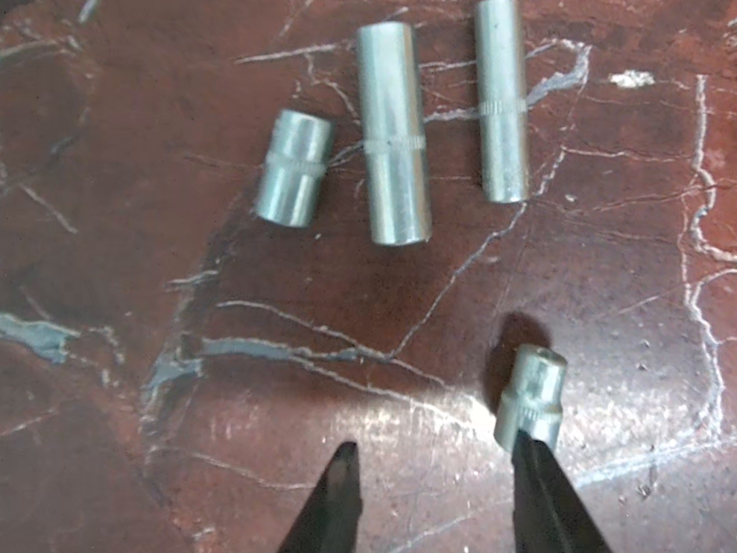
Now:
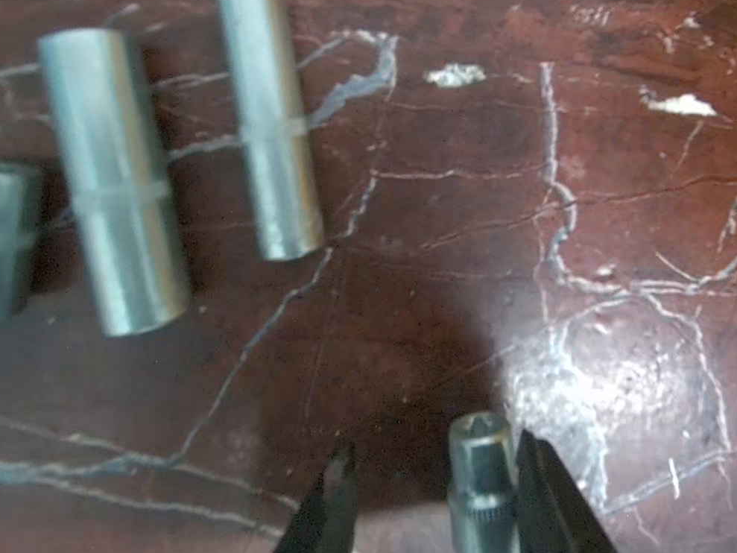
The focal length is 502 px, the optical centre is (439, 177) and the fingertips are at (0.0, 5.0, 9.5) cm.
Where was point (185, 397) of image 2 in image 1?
[406, 307]
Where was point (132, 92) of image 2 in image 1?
[413, 70]
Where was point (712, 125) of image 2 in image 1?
out of view
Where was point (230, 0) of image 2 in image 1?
[490, 9]
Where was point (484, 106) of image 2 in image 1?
[650, 105]
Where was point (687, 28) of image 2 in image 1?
out of view
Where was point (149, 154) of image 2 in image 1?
[417, 116]
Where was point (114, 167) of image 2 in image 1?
[395, 123]
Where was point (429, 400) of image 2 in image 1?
[588, 332]
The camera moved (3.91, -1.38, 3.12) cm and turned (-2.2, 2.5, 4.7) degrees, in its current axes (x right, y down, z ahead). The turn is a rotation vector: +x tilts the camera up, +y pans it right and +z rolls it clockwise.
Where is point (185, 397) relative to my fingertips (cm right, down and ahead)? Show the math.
In image 1: (406, 307)
Lens distortion: small
Without the rotation = (406, 307) rotated by (2.2, -2.5, -4.7) degrees = (394, 290)
Disparity in x = 394 - 185 = 209 px
Pixels from centre = 394 - 439 = -45 px
Depth = (focal length · move right - pixels from centre · move ahead) / disparity = (502 · 3.91 - (-45) · 3.12) / 209 = (1962.82 - (-140.4)) / 209 = 2103.22 / 209 = 10.1 cm
Right of the camera ≈ -5.2 cm
Down from the camera ≈ 4.1 cm
Offset = (right, down, depth) - fingertips = (-5.2, 4.1, 10.1) - (0.0, 5.0, 9.5) = (-5.2, -0.9, 0.6) cm
Would the fingertips close on that exact spot? no
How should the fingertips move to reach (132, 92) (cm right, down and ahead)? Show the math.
In image 1: (413, 70)
Lens distortion: small
Without the rotation = (413, 70) rotated by (2.2, -2.5, -4.7) degrees = (381, 53)
Disparity in x = 381 - 132 = 249 px
Pixels from centre = 381 - 439 = -58 px
Depth = (focal length · move right - pixels from centre · move ahead) / disparity = (502 · 3.91 - (-58) · 3.12) / 249 = (1962.82 - (-180.96)) / 249 = 2143.78 / 249 = 8.6 cm
Right of the camera = (x - centre x) · depth / focal length = (132 - 439) · 8.6 / 502 = -5.3 cm
Down from the camera = (y - centre y) · depth / focal length = (92 - 177) · 8.6 / 502 = -1.5 cm
Offset = (right, down, depth) - fingertips = (-5.3, -1.5, 8.6) - (0.0, 5.0, 9.5) = (-5.3, -6.5, -0.9) cm
Would the fingertips close on that exact spot? no
